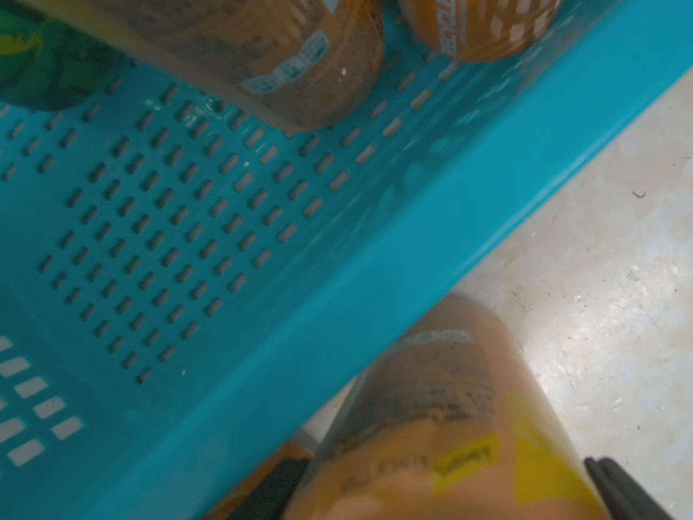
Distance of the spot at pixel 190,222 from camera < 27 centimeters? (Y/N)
Y
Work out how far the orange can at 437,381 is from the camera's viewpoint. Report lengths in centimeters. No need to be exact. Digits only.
8
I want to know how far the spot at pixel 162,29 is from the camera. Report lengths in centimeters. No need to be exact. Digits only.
7
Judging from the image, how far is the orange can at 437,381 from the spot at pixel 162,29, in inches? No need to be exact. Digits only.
3
